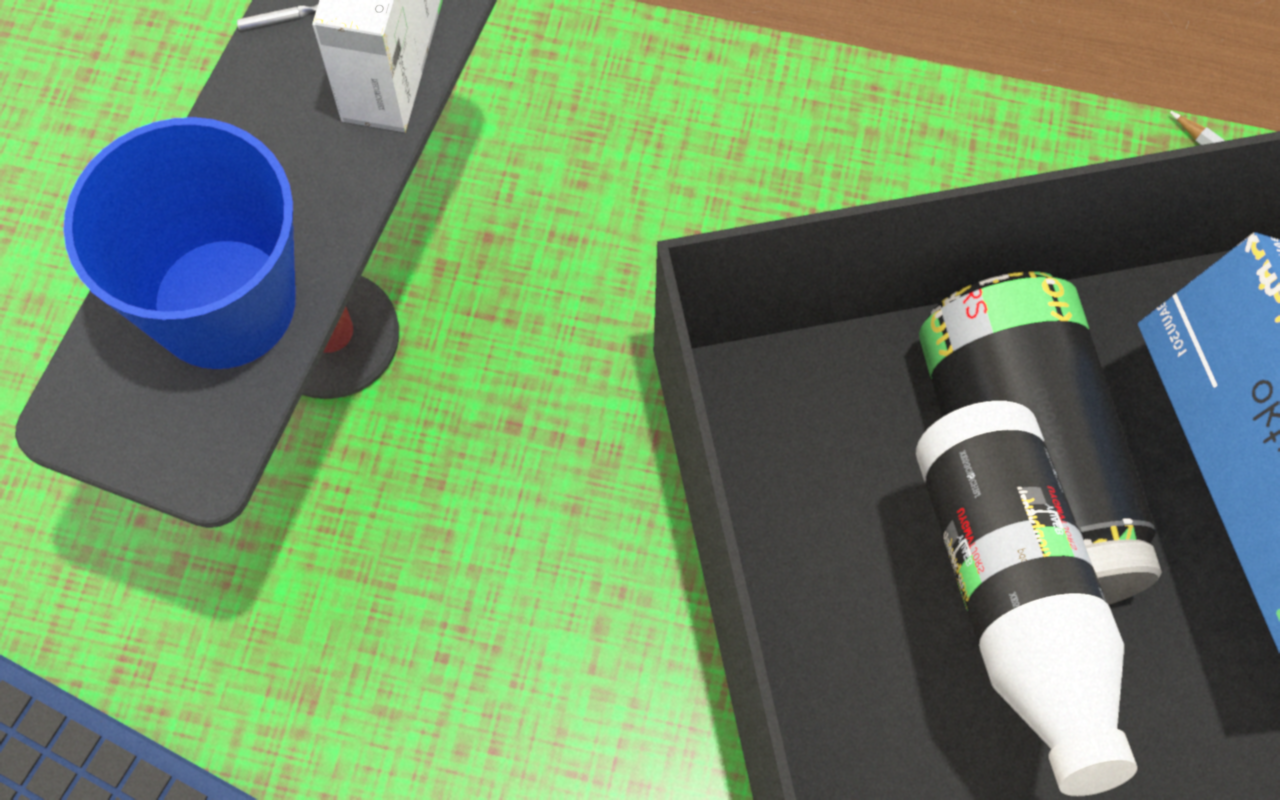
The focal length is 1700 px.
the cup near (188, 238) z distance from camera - 27 inches
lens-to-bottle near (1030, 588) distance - 26 inches
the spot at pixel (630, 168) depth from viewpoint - 35 inches
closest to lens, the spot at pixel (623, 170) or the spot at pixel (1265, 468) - the spot at pixel (1265, 468)
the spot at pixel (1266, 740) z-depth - 31 inches
